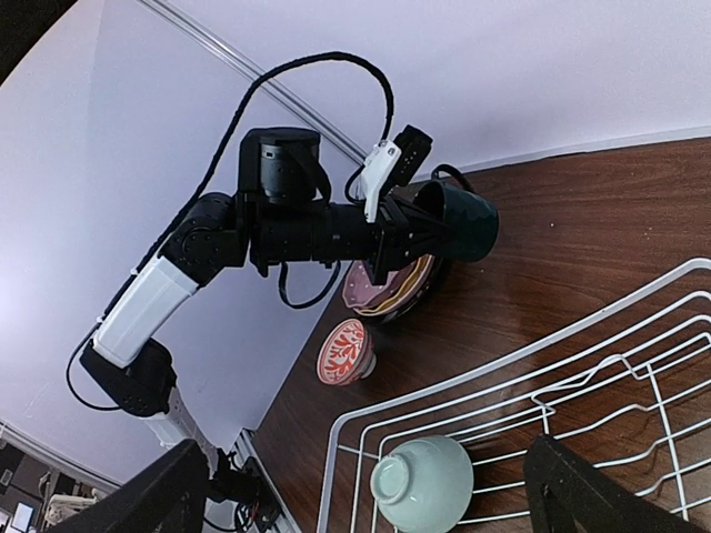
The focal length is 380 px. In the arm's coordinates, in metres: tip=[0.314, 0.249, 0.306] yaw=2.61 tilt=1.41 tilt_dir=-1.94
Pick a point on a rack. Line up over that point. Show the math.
Rack: at (636, 360)
Going straight down, the gripper lands at: (620, 520)
Error right in the picture ≈ 0.071 m
Error up in the picture ≈ 0.132 m
Picture right, in the arm's axes = (cos(yaw), sin(yaw)) = (cos(2.61), sin(2.61)) = (-0.862, 0.507)
Picture up, in the arm's axes = (-sin(yaw), cos(yaw)) = (-0.507, -0.862)
Move = error right * picture right + error up * picture up = 0.071 * (-0.862, 0.507) + 0.132 * (-0.507, -0.862) = (-0.128, -0.078) m
Goal = tip + move = (0.314, 0.249) + (-0.128, -0.078) = (0.186, 0.171) m
Distance to move = sqrt((-0.128)^2 + (-0.078)^2) = 0.150 m
Lined up to begin with (within 0.02 m)? 0.150 >= 0.02, so no
